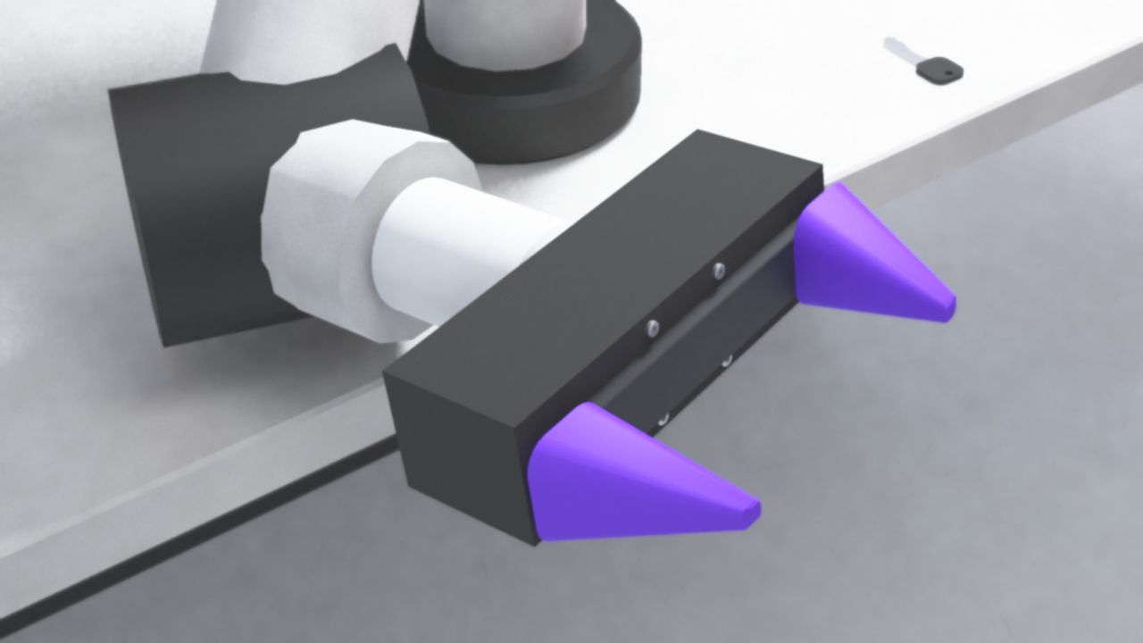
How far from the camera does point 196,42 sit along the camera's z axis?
858 mm

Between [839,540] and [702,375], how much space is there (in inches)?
46.32

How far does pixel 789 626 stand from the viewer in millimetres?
1585

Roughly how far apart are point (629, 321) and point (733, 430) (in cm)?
130.5

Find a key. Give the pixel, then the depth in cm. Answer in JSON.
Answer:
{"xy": [927, 66], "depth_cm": 82.8}

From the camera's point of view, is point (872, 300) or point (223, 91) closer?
point (872, 300)

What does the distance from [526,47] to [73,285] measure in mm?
217

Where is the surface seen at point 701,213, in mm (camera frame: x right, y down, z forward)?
(41, -34, 548)

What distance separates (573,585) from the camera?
162.7 centimetres

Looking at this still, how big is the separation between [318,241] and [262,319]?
0.061 meters

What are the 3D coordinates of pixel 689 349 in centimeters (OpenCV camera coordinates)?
(3.5, 0.8, 52.0)

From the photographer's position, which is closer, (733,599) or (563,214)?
(563,214)

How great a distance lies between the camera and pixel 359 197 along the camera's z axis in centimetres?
56.7

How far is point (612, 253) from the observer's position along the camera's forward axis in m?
0.535

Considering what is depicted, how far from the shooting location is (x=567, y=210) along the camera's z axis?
74.1cm

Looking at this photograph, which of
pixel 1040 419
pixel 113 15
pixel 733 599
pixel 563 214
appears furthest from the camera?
pixel 1040 419

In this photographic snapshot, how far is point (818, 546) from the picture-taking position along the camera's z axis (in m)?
1.665

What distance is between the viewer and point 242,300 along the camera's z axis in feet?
1.980
